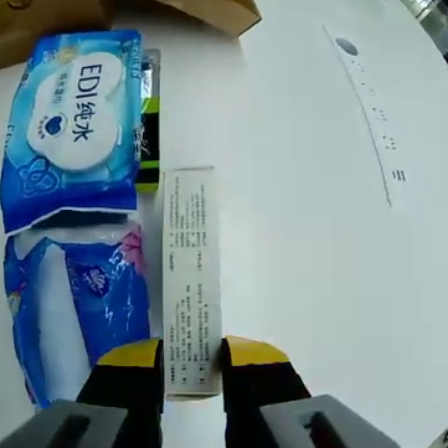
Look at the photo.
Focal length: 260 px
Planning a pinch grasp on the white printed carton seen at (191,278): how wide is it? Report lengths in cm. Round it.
3 centimeters
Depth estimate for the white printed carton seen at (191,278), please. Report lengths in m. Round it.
0.12 meters
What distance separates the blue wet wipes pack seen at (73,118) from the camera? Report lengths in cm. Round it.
16 centimeters
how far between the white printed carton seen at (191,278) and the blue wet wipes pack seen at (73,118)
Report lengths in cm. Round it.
14 centimeters
